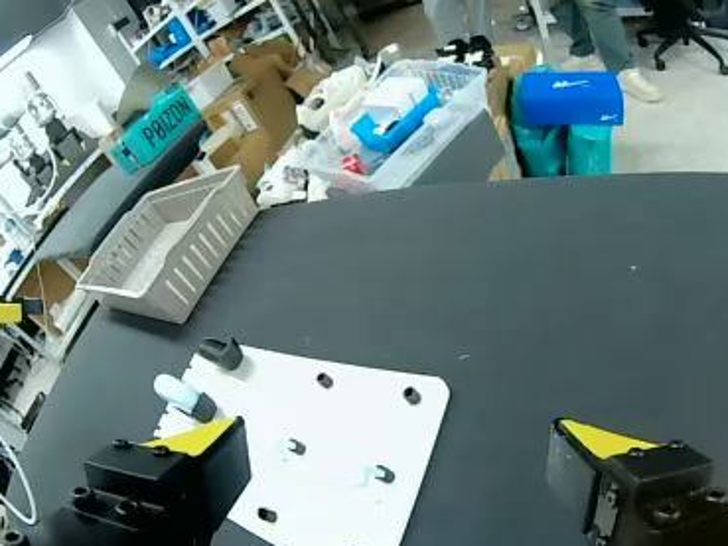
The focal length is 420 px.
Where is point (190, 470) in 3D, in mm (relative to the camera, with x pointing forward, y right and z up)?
(76, -37, -41)

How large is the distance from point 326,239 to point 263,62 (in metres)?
2.852

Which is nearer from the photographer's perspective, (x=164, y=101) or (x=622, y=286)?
(x=622, y=286)

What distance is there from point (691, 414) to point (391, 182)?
57.1cm

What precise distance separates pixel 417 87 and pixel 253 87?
232.8cm

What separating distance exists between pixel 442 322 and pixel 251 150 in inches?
69.68

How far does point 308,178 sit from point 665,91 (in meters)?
1.793

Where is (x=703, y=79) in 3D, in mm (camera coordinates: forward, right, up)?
(1422, 1705, 1005)

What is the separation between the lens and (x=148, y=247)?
2.538ft

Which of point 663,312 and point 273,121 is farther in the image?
point 273,121

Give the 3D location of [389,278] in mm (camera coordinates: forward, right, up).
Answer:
(397, 24, -6)

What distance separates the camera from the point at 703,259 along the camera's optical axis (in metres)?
0.247

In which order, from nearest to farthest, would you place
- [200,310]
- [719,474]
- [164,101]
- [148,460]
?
[148,460], [719,474], [200,310], [164,101]

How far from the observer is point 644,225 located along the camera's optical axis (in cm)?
29.5

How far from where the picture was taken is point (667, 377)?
8.40 inches

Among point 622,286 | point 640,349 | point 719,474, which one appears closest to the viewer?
point 719,474

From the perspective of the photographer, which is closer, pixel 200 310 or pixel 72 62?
pixel 200 310

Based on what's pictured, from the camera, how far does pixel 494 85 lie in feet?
3.812

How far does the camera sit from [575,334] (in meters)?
0.270

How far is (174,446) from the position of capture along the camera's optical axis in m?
0.084

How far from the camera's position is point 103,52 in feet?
12.569

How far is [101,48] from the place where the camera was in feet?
12.471

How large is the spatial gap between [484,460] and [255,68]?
3.131 metres
